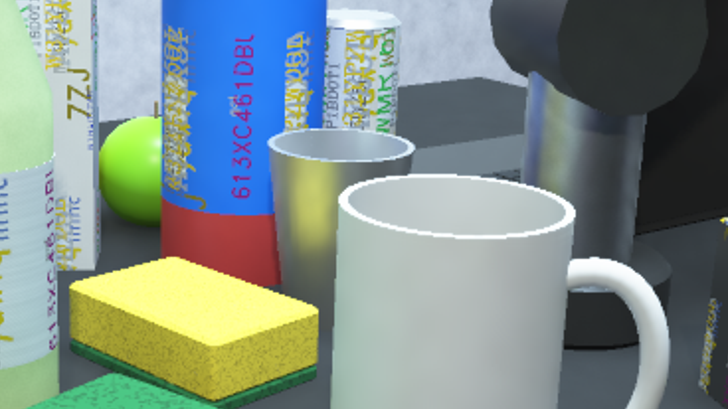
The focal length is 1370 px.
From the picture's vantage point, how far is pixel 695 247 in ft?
2.73

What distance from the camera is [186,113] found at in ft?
2.32

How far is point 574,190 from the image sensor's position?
0.66m

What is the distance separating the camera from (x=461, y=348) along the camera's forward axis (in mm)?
454

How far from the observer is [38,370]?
51.5 cm

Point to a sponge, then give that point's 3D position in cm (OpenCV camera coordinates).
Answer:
(194, 332), at (-7.0, 5.3, 56.5)

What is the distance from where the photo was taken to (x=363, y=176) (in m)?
0.64

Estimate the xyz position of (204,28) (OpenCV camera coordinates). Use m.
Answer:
(-0.081, -0.089, 0.692)

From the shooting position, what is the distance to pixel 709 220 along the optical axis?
2.934 ft

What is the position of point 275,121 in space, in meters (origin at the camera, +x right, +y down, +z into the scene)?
(-0.046, -0.043, 0.706)

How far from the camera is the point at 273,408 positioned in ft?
1.90
